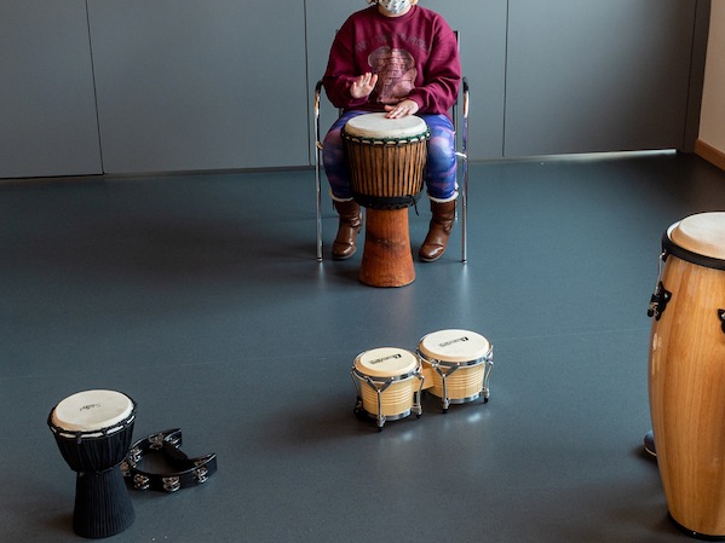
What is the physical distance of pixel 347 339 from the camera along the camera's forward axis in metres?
3.18

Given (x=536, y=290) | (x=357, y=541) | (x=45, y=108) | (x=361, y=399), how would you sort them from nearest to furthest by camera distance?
(x=357, y=541), (x=361, y=399), (x=536, y=290), (x=45, y=108)

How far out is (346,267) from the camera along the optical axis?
378 cm

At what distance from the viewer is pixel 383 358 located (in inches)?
104

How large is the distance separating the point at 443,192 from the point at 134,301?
1145mm

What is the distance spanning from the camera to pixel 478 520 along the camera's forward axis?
2277 millimetres

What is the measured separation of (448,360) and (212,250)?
1575 millimetres

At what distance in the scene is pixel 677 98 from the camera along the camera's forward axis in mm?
5082

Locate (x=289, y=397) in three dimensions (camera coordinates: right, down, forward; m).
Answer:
(-0.19, 0.34, 2.83)

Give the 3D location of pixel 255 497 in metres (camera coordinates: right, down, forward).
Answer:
(-0.24, 0.51, 2.39)

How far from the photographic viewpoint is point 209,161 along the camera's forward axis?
4916 millimetres

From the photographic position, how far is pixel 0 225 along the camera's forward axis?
4.29 meters

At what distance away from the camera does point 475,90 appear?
4.90 meters

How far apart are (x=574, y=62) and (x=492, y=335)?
7.33ft

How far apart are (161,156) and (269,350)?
2035mm

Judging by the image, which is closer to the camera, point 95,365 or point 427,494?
point 427,494

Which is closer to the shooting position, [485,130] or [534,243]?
[534,243]

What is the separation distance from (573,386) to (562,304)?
59cm

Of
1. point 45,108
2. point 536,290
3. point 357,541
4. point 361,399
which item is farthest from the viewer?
point 45,108

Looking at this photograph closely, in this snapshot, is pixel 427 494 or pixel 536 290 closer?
pixel 427 494

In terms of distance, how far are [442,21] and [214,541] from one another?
2.24 meters

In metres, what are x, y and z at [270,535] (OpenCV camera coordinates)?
(-0.19, 0.56, 2.26)

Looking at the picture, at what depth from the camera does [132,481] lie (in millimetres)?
2440
